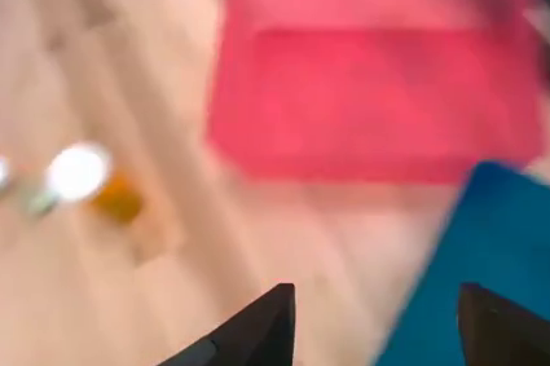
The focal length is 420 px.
- left-right and up-down from the gripper axis to the pink tray @ (379,80): 42 millimeters to the right; 43 millimeters up
- fingertip-to-blue tray @ (549,251) lateral offset: 154 millimeters to the right
- fingertip distance (the white cap @ (80,164)): 275 millimeters
